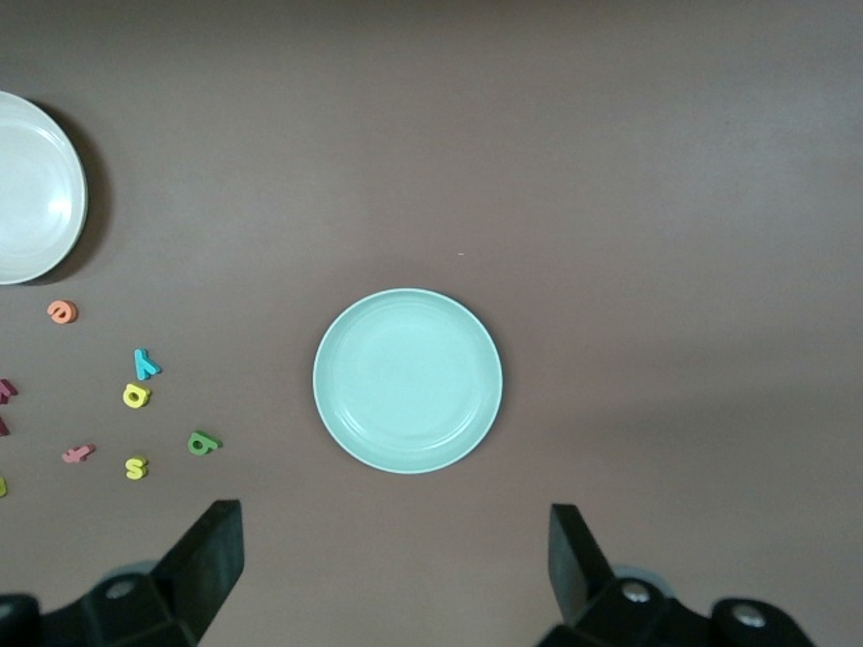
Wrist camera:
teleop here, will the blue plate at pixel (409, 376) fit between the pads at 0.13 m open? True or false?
False.
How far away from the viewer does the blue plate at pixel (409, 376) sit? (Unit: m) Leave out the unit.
0.568
